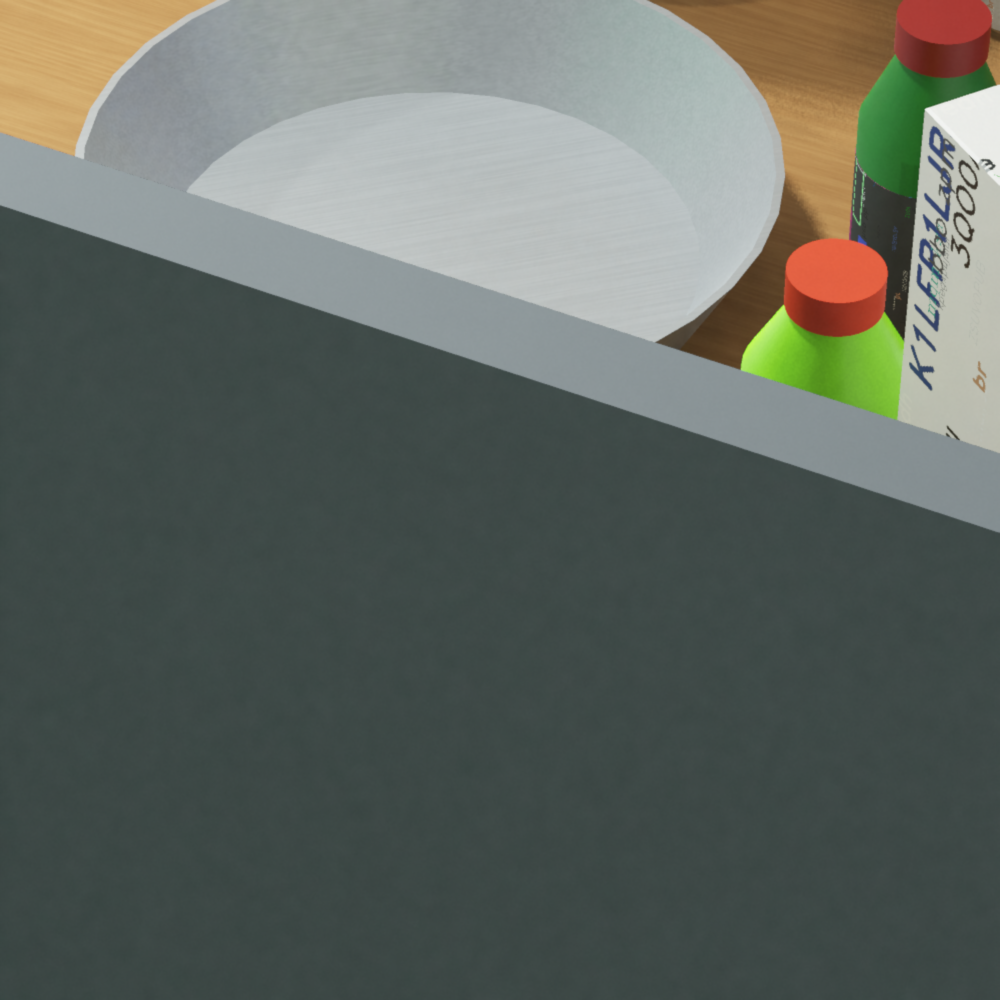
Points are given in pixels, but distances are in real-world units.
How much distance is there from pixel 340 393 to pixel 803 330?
44.0cm

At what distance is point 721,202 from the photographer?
141.2 centimetres

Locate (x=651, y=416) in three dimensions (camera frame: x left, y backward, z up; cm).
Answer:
(-2.8, -76.0, 1.5)

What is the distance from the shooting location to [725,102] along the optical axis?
56.06 inches

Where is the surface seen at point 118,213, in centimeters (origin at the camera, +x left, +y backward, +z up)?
(7.5, -80.4, 5.6)

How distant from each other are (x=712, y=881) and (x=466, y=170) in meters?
0.646

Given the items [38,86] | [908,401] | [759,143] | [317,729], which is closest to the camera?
[317,729]

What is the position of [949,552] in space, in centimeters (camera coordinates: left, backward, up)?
(-8.2, -74.5, -1.0)

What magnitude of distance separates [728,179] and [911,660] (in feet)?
2.165

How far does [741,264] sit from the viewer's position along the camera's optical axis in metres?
1.344

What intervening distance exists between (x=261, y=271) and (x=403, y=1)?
69.6 centimetres

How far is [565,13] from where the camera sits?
4.809 feet

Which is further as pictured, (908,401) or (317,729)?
(908,401)

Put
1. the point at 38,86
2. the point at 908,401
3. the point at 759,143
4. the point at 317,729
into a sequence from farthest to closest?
1. the point at 38,86
2. the point at 759,143
3. the point at 908,401
4. the point at 317,729

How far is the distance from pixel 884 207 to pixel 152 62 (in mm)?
275

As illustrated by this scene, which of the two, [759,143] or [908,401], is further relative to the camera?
[759,143]

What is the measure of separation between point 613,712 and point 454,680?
0.036 meters

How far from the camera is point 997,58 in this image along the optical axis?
1503 mm

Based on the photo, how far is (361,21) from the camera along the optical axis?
1.473m

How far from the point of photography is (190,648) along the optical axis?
0.865 meters

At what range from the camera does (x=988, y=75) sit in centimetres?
130.5

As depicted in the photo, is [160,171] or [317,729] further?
[160,171]

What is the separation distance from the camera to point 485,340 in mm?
776
